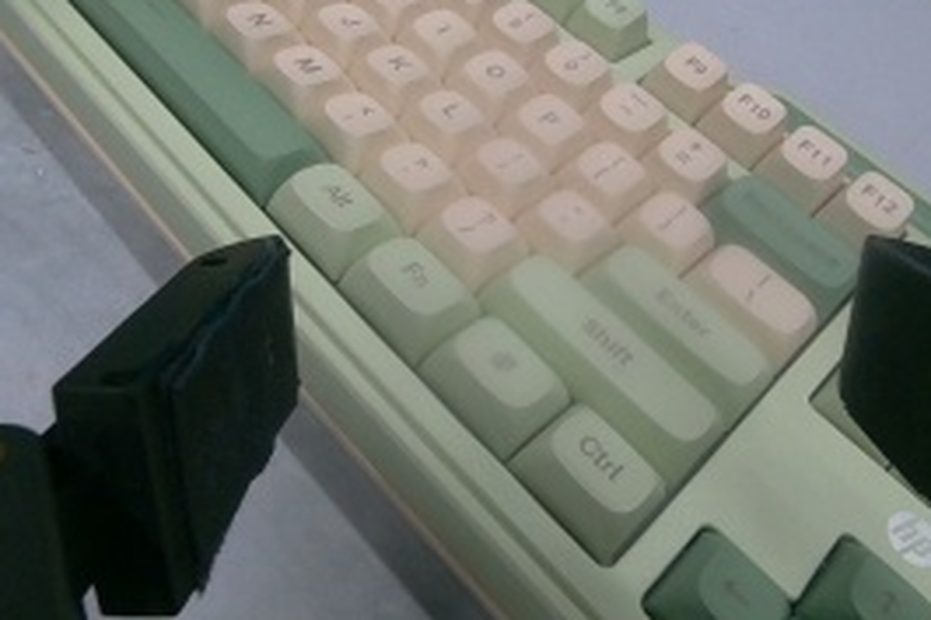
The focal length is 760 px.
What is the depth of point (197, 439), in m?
0.07
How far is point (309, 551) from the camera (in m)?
0.13
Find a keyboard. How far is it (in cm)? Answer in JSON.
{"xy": [358, 75], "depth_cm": 17.9}
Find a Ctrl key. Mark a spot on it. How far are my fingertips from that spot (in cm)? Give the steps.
Where the fingertips would meet: pixel (569, 303), depth ≈ 11.2 cm
Ctrl key: pixel (579, 467), depth ≈ 12.6 cm
Forward = object depth - fingertip depth = 12.6 - 11.2 = 1.4 cm
Right of the fingertips ≈ 0.3 cm
Down from the fingertips ≈ 2.8 cm
Distance = √(forward² + right² + down²) = √(1.4² + 0.3² + 2.8²) = 3.1 cm
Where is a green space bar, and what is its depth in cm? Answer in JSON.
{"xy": [236, 117], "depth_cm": 15.8}
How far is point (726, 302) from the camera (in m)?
0.16
